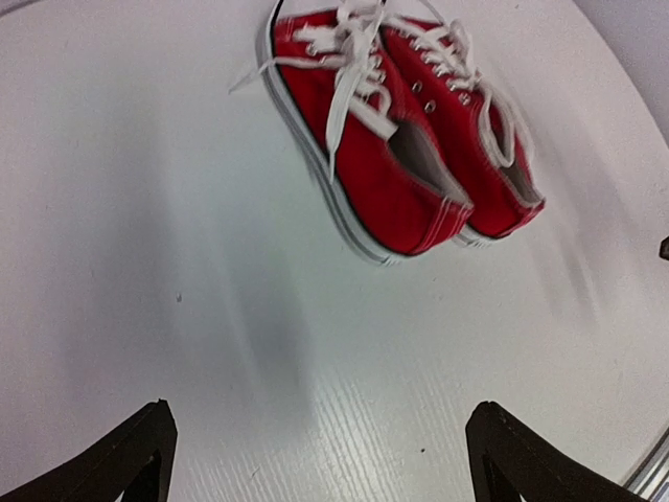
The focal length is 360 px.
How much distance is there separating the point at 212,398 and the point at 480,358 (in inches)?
7.25

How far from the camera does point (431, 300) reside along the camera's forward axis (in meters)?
0.237

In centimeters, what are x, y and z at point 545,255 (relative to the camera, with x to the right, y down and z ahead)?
(19.2, 1.0, 27.1)

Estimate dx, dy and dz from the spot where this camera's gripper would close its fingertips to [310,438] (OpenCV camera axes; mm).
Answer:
(-9, 67, 103)

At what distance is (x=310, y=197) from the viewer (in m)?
0.240

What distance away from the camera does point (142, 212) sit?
0.214m

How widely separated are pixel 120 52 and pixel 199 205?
173 millimetres

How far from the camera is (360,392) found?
21.1 centimetres

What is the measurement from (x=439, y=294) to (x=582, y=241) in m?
0.183

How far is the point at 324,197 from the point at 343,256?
0.043 meters

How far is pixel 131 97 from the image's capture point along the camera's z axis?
235 millimetres

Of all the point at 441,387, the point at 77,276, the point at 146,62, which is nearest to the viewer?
the point at 77,276

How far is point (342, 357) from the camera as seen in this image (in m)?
0.215

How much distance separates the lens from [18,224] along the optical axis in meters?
0.191

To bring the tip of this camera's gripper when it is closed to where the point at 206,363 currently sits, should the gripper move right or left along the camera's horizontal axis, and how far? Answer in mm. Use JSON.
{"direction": "left", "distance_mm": 72}

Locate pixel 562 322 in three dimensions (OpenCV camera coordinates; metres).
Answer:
(0.206, 0.068, 0.257)

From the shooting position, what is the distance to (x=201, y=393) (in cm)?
19.1

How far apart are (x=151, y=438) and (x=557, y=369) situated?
0.979 feet

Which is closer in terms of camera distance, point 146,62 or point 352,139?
point 352,139

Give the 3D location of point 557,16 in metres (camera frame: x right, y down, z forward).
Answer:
(0.396, -0.389, 0.431)

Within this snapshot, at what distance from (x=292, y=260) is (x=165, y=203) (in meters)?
0.093

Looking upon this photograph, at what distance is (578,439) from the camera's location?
9.07 inches

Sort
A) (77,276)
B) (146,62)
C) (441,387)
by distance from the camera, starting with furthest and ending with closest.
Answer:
1. (146,62)
2. (441,387)
3. (77,276)

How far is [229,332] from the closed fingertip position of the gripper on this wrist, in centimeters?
12.6

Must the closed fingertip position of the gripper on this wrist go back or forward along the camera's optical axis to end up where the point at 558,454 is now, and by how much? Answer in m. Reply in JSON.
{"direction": "back", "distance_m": 0.035}

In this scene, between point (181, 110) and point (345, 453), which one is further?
point (181, 110)

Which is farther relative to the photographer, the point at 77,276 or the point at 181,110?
the point at 181,110
